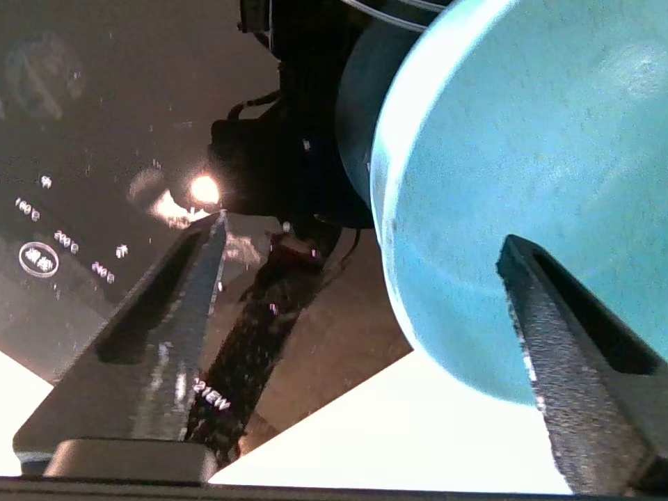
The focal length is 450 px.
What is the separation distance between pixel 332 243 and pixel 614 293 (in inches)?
3.89

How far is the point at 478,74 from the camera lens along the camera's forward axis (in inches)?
5.01

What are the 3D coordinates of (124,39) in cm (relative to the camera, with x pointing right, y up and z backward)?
(-5.5, 5.5, -11.7)

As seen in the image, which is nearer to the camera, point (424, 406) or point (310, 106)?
point (310, 106)

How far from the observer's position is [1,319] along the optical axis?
0.150 m

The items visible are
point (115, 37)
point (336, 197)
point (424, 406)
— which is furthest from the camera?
point (424, 406)

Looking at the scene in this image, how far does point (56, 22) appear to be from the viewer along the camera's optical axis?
113 mm

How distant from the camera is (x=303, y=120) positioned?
13.2 cm

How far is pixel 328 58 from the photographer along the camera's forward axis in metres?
0.125

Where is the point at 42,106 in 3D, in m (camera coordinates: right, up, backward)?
(-0.080, 0.040, -0.121)

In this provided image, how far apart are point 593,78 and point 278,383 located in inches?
5.80

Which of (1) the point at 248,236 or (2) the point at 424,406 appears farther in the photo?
(2) the point at 424,406

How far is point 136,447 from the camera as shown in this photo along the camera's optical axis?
0.194ft

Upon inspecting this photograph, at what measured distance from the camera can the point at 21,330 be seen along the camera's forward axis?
0.152 meters

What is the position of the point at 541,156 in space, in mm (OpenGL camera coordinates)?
(64, 29, -143)

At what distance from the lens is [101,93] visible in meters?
0.122

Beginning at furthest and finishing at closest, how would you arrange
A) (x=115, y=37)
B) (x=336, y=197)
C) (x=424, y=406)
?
(x=424, y=406) → (x=336, y=197) → (x=115, y=37)

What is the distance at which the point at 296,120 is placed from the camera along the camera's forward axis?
132mm

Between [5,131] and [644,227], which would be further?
[644,227]

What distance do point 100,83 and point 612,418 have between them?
0.138 m

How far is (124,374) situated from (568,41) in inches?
5.40

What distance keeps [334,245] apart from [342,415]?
0.263 ft

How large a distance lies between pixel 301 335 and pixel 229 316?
0.090ft
